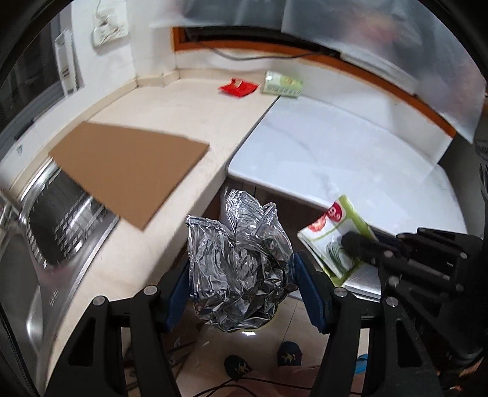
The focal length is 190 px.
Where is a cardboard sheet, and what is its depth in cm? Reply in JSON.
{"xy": [131, 170], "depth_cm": 25.1}
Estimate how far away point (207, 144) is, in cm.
27.9
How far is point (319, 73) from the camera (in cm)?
39.0
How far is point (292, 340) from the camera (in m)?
0.710
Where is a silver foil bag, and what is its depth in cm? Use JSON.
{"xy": [241, 267], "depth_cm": 9.2}
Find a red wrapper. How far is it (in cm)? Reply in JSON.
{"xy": [239, 89], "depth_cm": 42.9}
